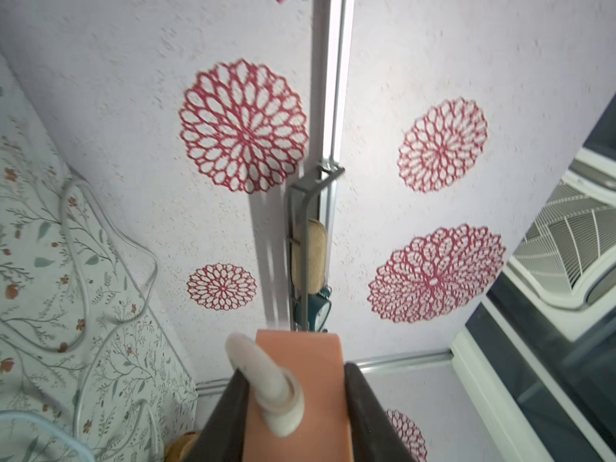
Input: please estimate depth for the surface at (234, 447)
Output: I'd say 6.4 centimetres.
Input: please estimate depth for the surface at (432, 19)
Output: I'd say 36.3 centimetres.
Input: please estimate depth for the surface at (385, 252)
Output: I'd say 63.6 centimetres.
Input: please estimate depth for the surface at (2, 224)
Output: I'd say 27.3 centimetres.
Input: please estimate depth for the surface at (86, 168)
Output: I'd say 40.9 centimetres.
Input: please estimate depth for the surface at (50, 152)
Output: I'd say 34.3 centimetres.
